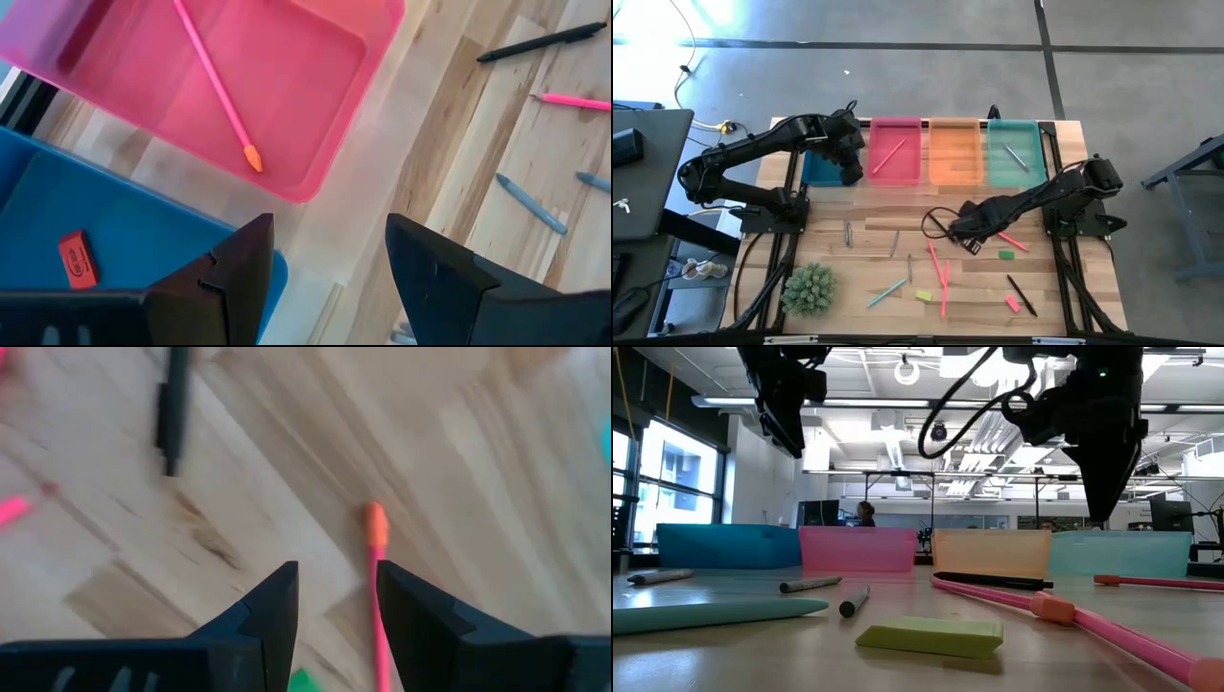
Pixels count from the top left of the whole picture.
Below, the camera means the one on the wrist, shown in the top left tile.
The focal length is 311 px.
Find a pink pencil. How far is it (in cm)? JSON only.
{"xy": [225, 100], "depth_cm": 28.8}
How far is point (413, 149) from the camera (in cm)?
30.1
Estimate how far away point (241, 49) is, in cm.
29.5
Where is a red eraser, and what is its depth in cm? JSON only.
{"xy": [77, 259], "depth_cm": 26.4}
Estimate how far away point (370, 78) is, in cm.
30.3
